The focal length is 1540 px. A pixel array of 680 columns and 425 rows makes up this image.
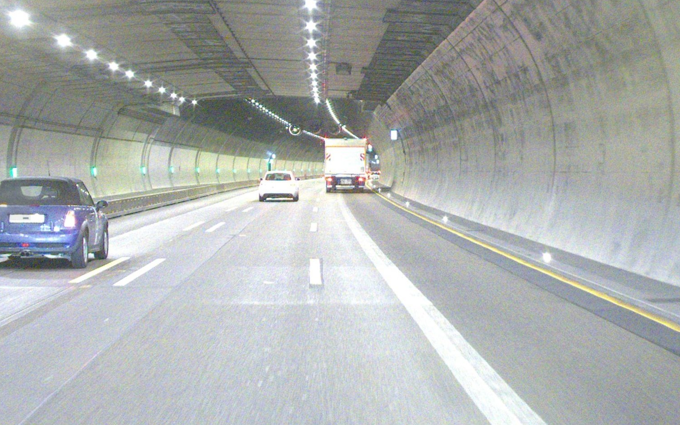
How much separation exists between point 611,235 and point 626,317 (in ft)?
28.9

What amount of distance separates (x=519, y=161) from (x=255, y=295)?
67.1 feet

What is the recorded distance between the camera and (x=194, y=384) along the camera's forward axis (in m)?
10.9

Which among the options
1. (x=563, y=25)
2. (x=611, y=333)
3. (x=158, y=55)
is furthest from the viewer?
(x=158, y=55)

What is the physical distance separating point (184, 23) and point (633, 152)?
62.6 feet

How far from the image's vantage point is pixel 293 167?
72809mm

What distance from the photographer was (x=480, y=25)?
3541 cm

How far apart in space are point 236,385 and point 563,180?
20.5 metres

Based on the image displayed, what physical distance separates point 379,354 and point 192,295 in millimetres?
5914

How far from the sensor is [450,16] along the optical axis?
3589cm

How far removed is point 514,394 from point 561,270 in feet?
41.2

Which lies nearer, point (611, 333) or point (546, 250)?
point (611, 333)

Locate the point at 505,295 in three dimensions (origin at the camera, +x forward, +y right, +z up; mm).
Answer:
(18514, 1991, -986)

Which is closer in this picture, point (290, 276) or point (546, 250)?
point (290, 276)

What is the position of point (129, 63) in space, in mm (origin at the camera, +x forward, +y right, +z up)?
(50457, -6871, 4822)

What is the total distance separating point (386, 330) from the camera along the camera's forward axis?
14589 mm

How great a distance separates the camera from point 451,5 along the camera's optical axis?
33.5 m

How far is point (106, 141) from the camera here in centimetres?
7544

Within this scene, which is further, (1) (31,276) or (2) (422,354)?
(1) (31,276)

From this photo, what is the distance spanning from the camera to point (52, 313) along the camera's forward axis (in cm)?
1602

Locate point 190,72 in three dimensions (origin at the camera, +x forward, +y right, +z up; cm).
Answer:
(6002, -580, 541)

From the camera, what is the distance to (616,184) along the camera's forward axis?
25091 mm

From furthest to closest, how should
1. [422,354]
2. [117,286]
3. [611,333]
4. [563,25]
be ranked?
1. [563,25]
2. [117,286]
3. [611,333]
4. [422,354]
